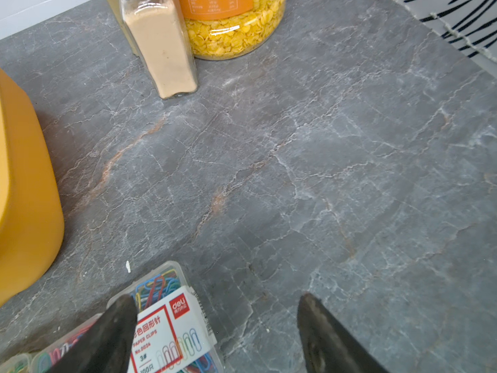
The left/right gap between the gripper fingers and the labelled case at (176,328) measures 2.4 cm to the left.
Projected onto the approach axis, the distance from the fingertips to the labelled case at (176,328) comes to 1.9 cm.
